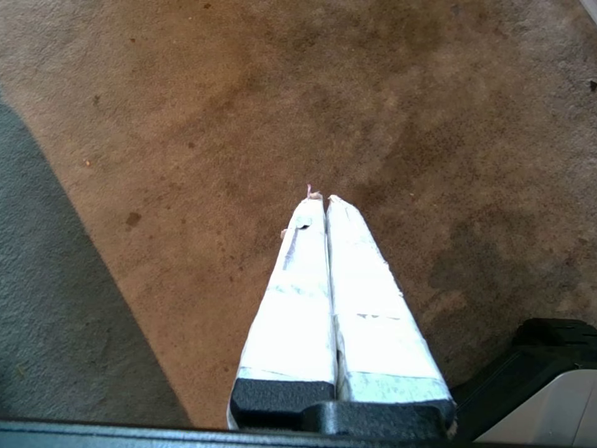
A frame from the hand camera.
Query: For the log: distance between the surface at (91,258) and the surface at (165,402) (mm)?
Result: 234 mm
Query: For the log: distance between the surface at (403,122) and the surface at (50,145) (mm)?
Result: 521 mm
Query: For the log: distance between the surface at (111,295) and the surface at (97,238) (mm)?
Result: 86 mm
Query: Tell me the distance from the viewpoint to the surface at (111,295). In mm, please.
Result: 574 mm
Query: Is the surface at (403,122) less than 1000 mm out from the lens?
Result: yep
